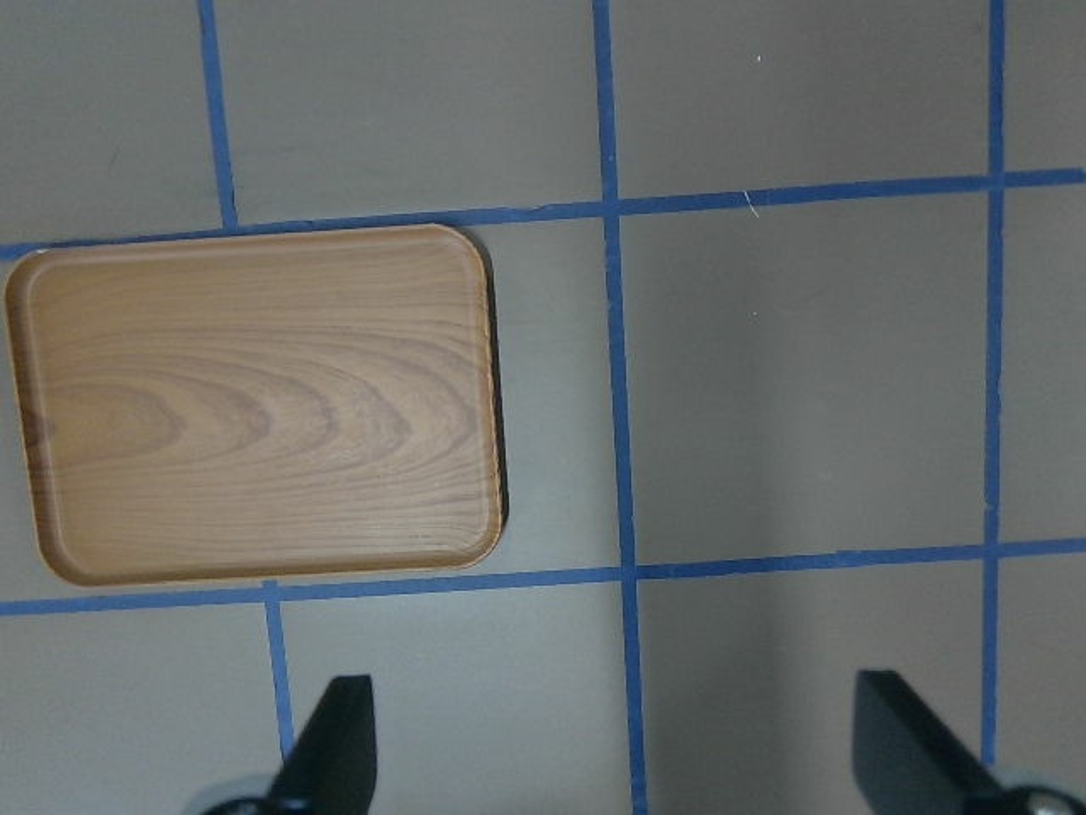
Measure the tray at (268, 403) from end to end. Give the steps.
Real span ≈ 31.2 cm
Edge pixels: (22, 421), (497, 392)
Span in the image = √((497 - 22)² + (421 - 392)²) = 476 px
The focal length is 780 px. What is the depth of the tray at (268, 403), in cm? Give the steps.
Depth = focal length · real span / span in the image = 780 · 31.2 / 476 = 51.1 cm
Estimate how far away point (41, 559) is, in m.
0.53
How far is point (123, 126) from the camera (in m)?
0.49
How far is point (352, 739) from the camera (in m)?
0.13
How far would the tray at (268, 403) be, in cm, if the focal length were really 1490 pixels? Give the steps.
Depth = focal length · real span / span in the image = 1490 · 31.2 / 476 = 97.7 cm
